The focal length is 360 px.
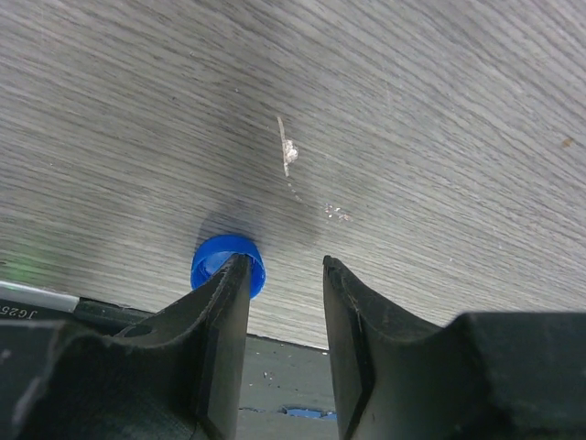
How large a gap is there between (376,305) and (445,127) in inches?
3.24

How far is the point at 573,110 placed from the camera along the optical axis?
0.468ft

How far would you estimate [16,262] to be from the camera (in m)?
0.142

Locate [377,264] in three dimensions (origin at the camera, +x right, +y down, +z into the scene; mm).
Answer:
(40, 20, 174)

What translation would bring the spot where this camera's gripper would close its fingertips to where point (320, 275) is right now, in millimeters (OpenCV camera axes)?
(16, 7, 23)

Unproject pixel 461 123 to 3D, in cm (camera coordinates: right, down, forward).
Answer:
(6.5, -3.8, 13.8)

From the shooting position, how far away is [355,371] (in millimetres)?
79

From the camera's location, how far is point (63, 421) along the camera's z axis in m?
0.034

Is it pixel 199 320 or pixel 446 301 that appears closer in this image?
pixel 199 320

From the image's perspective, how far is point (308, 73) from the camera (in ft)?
0.391

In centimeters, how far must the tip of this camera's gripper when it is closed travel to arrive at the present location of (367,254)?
4.3

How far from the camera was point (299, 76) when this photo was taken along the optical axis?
0.391 feet

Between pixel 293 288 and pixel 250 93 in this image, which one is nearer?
pixel 250 93

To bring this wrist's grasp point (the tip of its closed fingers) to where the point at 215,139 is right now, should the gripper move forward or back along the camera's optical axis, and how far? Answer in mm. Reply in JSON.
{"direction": "back", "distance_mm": 22}

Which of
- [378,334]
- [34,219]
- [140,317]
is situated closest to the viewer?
[378,334]

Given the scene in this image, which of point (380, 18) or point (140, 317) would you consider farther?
point (140, 317)

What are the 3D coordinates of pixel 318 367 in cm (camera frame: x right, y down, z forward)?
(1.4, 8.6, 21.3)

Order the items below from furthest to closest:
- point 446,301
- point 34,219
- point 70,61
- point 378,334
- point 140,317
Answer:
point 446,301 > point 140,317 > point 34,219 > point 70,61 > point 378,334

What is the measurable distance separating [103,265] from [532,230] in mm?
202

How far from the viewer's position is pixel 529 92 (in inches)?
5.33

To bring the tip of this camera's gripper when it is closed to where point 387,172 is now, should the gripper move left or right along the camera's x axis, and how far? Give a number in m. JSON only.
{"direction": "right", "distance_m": 0.041}

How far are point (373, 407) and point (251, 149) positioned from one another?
0.305ft

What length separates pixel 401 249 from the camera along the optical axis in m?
0.171

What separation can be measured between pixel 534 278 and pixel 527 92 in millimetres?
113

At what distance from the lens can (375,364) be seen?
6.4 cm

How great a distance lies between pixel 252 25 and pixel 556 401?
114mm

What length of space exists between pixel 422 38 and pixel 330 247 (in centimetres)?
8.9
